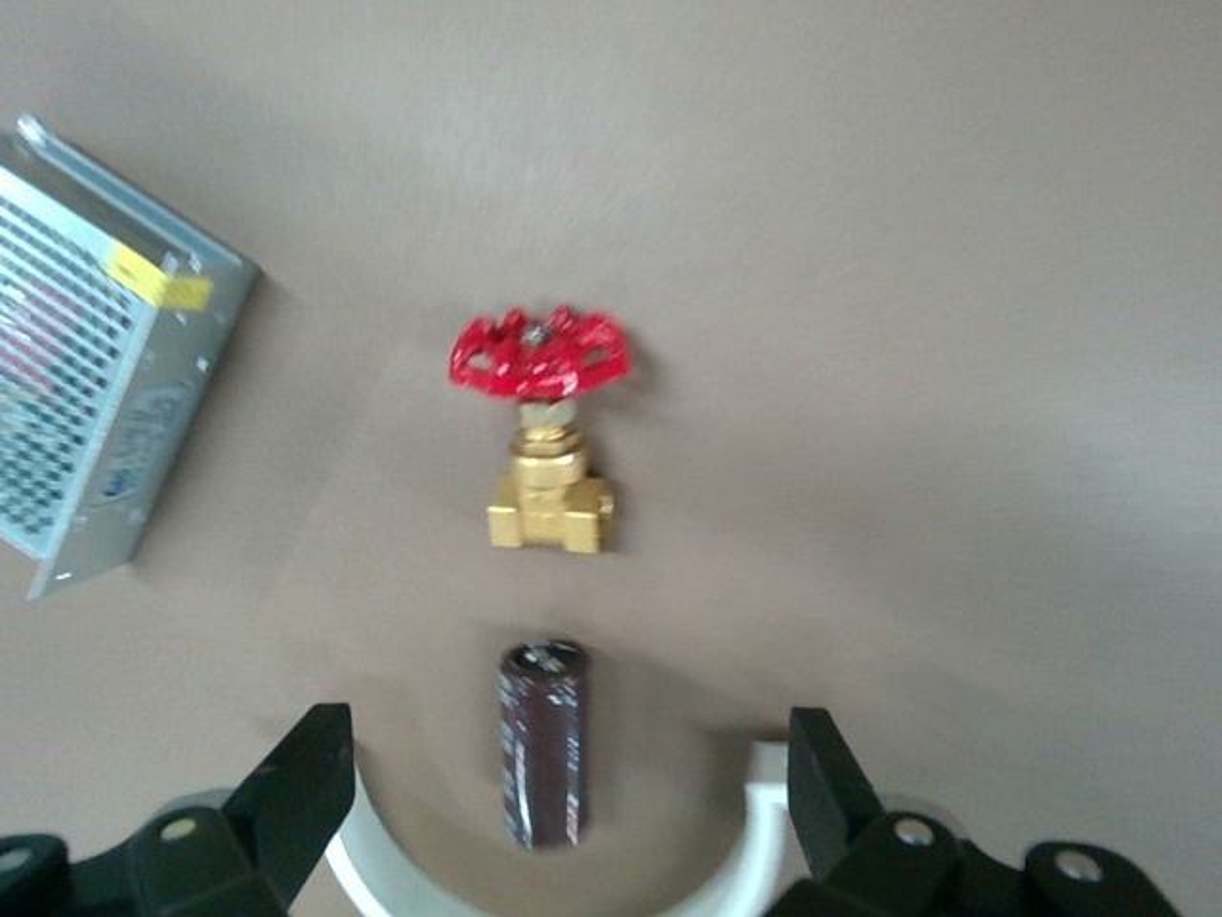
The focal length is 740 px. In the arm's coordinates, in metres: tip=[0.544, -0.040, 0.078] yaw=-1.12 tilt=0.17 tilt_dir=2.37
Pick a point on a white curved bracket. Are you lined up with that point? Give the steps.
White curved bracket: pixel (379, 877)
Going straight down, the gripper lands at: (628, 612)
Error right in the image ≈ -0.092 m
Error up in the image ≈ -0.101 m
Image right, in the arm's axes = (cos(yaw), sin(yaw)) = (cos(-1.12), sin(-1.12)) = (0.436, -0.900)
Image up, in the arm's axes = (-sin(yaw), cos(yaw)) = (0.900, 0.436)
Move = error right × image right + error up × image up = -0.092 × (0.436, -0.900) + (-0.101) × (0.900, 0.436) = (-0.131, 0.039) m
Target = tip + move = (0.544, -0.040) + (-0.131, 0.039) = (0.413, -0.001) m
Distance to move = √((-0.131)² + 0.039²) = 0.137 m
Lined up (within 0.02 m)? 0.137 ≥ 0.02, so no
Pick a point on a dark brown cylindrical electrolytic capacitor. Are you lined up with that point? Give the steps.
Dark brown cylindrical electrolytic capacitor: pixel (545, 677)
Going straight down, the gripper lands at: (628, 612)
Error right in the image ≈ -0.024 m
Error up in the image ≈ -0.015 m
Image right, in the arm's axes = (cos(yaw), sin(yaw)) = (cos(-1.12), sin(-1.12)) = (0.436, -0.900)
Image up, in the arm's axes = (-sin(yaw), cos(yaw)) = (0.900, 0.436)
Move = error right × image right + error up × image up = -0.024 × (0.436, -0.900) + (-0.015) × (0.900, 0.436) = (-0.024, 0.015) m
Target = tip + move = (0.544, -0.040) + (-0.024, 0.015) = (0.520, -0.025) m
Distance to move = √((-0.024)² + 0.015²) = 0.028 m
Lined up (within 0.02 m)? 0.028 ≥ 0.02, so no
